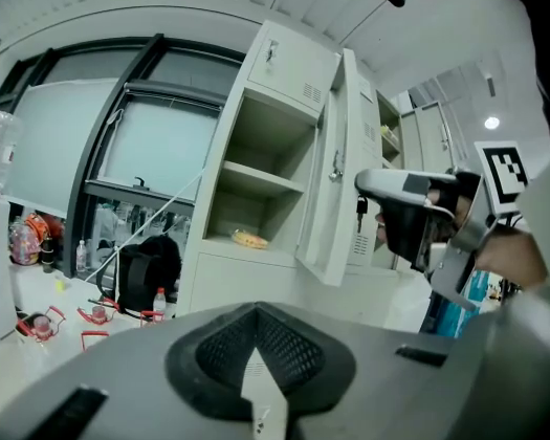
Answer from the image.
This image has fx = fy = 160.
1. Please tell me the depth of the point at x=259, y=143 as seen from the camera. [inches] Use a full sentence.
Measured from the camera, the point at x=259, y=143 is 26.5 in away.
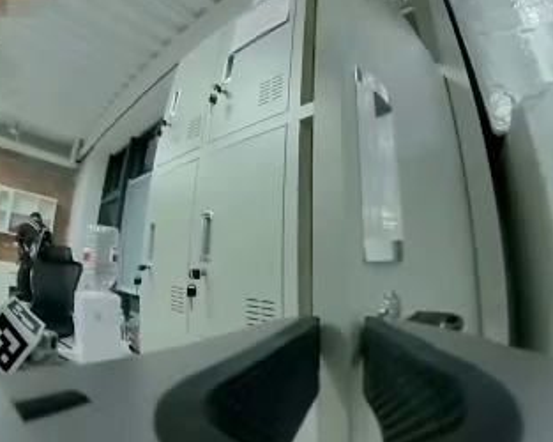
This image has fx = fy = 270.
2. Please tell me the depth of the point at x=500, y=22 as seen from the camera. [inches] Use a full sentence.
Measured from the camera, the point at x=500, y=22 is 10.3 in away.
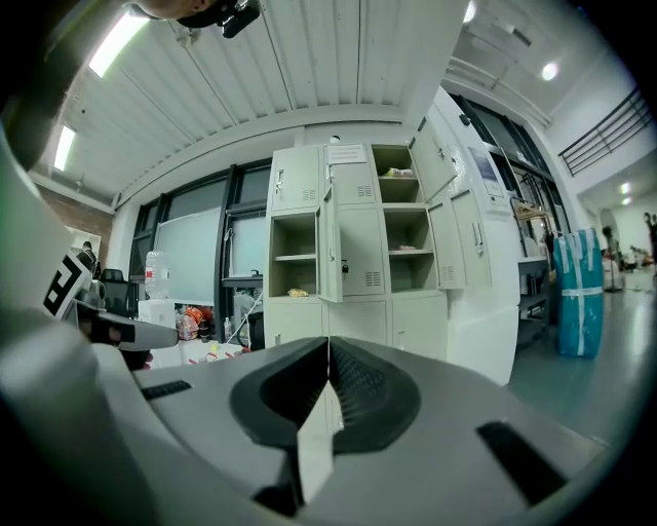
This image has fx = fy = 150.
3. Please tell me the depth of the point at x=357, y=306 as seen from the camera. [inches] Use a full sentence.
Measured from the camera, the point at x=357, y=306 is 26.7 in away.
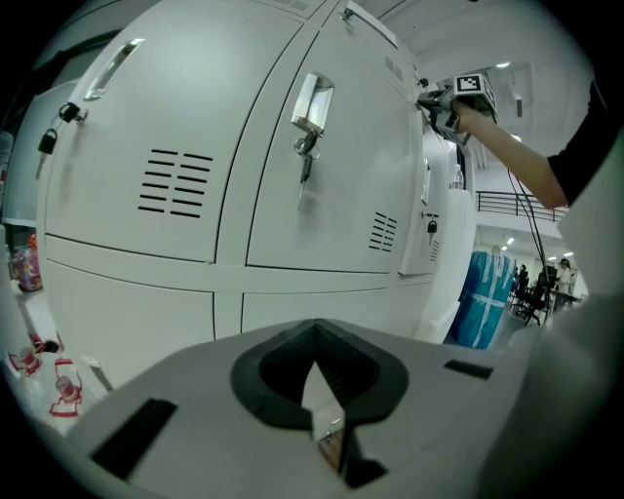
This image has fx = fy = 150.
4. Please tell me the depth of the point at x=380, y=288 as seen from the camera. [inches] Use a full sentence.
Measured from the camera, the point at x=380, y=288 is 10.5 in away.
